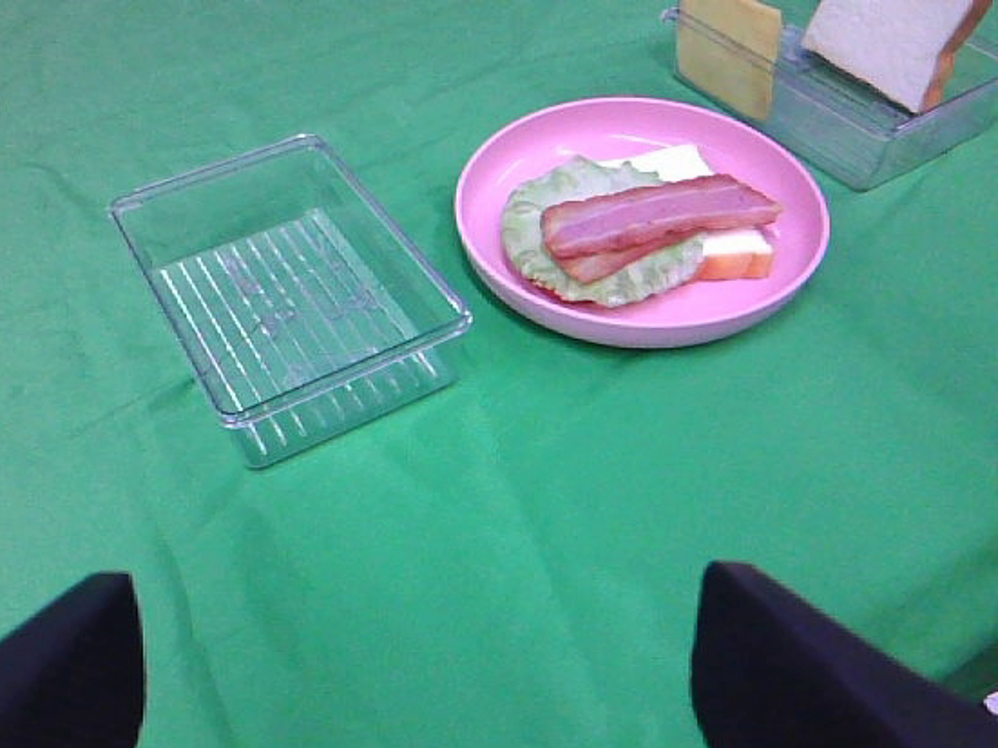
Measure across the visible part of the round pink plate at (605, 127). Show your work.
Actual size: about 20.7 cm
Edge pixels: (457, 222), (828, 222)
Apparent size = 828 - 457 = 371 px
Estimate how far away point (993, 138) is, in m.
0.592
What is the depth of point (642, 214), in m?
0.503
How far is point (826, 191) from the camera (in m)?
0.566
